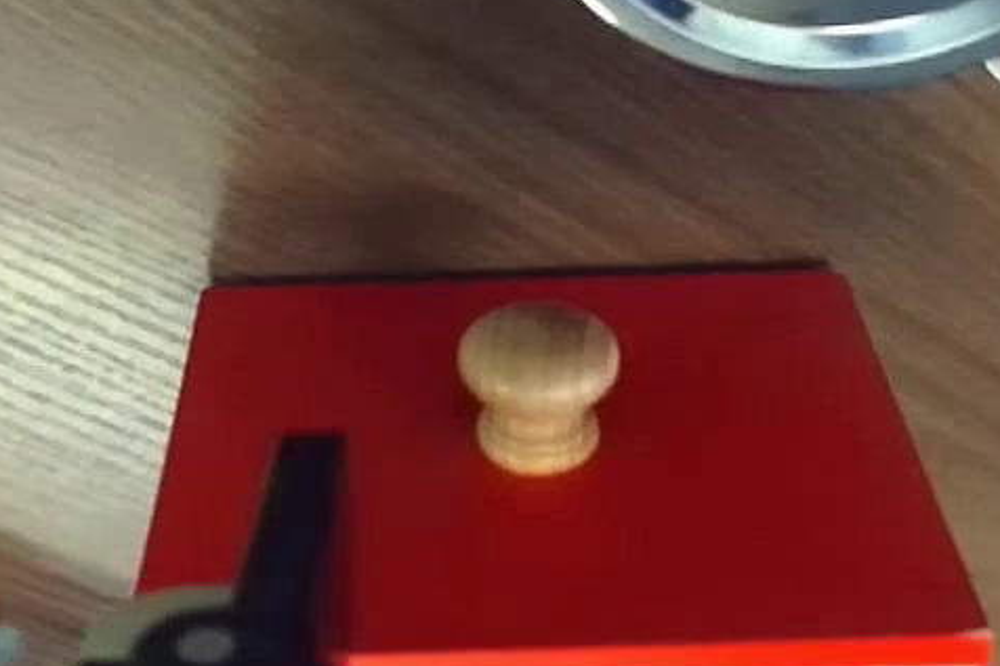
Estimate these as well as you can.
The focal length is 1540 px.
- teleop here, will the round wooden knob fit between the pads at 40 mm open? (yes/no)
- Yes
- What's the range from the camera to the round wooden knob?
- 225 mm
